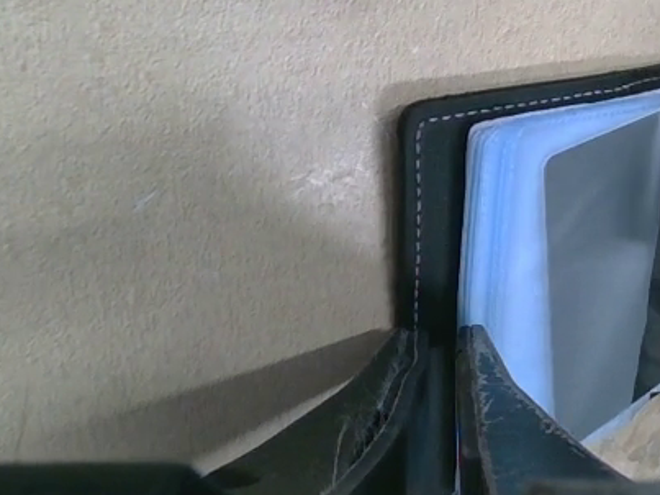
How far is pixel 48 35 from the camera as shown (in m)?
0.11

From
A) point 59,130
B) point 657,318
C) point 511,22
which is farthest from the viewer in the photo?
point 657,318

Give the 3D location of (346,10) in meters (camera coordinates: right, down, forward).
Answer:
(0.003, -0.040, 0.121)

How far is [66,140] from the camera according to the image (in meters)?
0.11

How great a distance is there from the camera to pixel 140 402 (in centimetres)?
13.3

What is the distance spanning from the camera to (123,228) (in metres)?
0.12

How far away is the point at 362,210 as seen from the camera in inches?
5.40

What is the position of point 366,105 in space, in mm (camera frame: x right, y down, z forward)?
(7, -26, 129)

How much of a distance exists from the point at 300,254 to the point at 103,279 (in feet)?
0.11

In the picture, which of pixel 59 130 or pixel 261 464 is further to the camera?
pixel 59 130

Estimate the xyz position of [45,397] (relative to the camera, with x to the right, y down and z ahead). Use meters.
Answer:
(-0.045, 0.024, 0.126)

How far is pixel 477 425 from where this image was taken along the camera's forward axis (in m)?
0.09

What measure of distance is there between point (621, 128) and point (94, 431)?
12.2 cm

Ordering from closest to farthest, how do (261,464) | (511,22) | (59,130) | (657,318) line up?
(261,464), (59,130), (511,22), (657,318)

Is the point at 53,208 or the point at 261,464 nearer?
the point at 261,464

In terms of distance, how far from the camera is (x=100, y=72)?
0.360ft

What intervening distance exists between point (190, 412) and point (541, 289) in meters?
0.08

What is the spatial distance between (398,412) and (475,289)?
5.6 cm

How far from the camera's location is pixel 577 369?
17.4 centimetres

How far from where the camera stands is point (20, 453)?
0.13 meters

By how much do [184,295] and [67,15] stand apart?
4.8 centimetres
